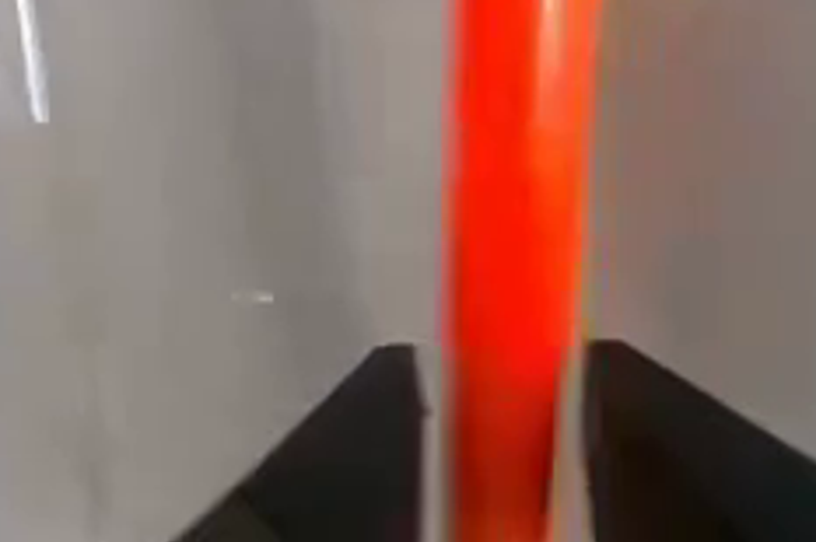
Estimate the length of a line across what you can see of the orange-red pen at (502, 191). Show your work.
Physical span ~ 1.1 cm
Edges: (448, 189), (581, 194)
Apparent span = sqrt((581 - 448)**2 + (194 - 189)**2) = 133 px
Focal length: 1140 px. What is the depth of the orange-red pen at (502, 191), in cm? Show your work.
Depth = focal length * physical span / apparent span = 1140 * 1.1 / 133 = 9.4 cm
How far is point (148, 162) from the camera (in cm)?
14.2
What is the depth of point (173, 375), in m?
0.148
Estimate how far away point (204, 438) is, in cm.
14.8
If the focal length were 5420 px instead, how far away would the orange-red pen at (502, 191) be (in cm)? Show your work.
Depth = focal length * physical span / apparent span = 5420 * 1.1 / 133 = 44.8 cm
